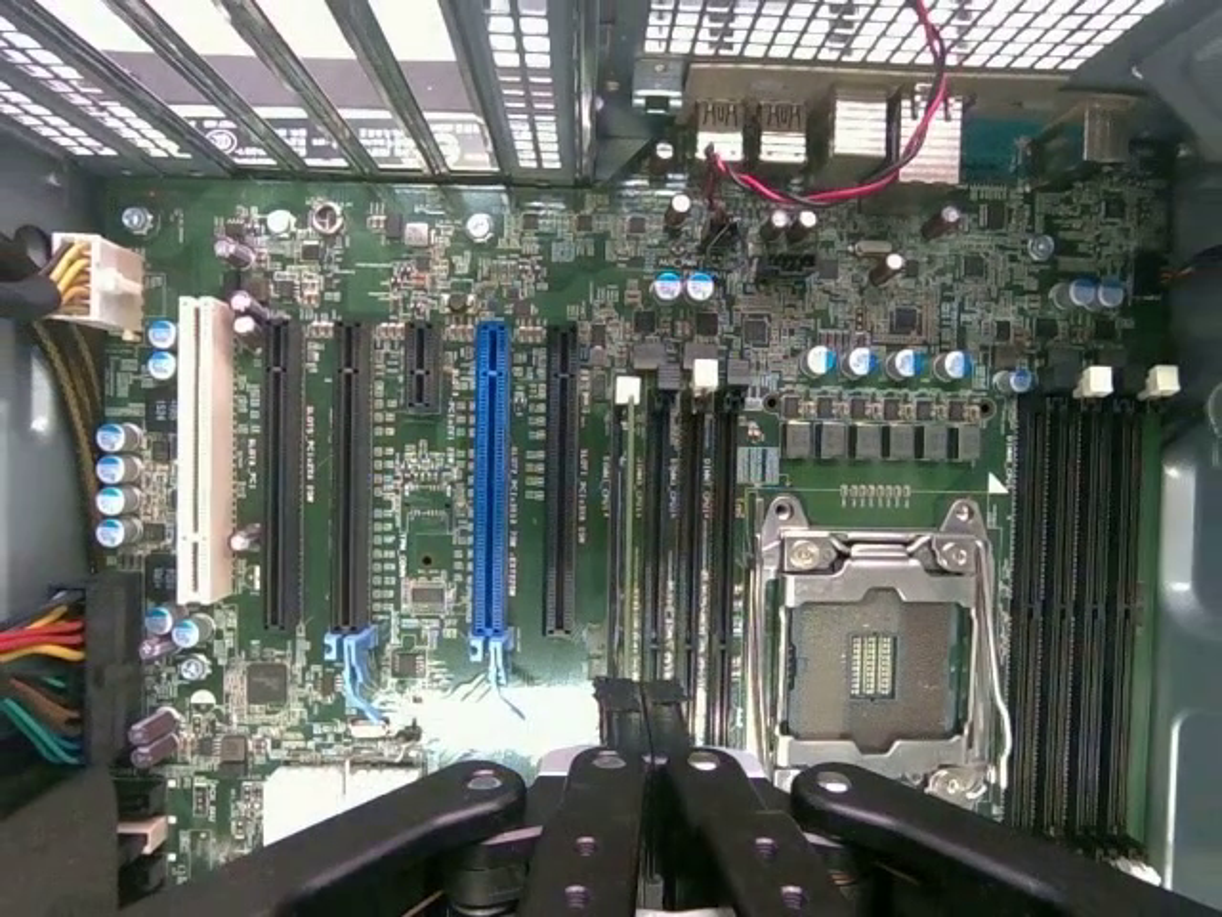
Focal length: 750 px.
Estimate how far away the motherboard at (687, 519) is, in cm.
22.5
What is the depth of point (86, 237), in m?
0.198
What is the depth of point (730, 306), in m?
0.228
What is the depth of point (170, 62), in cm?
15.7
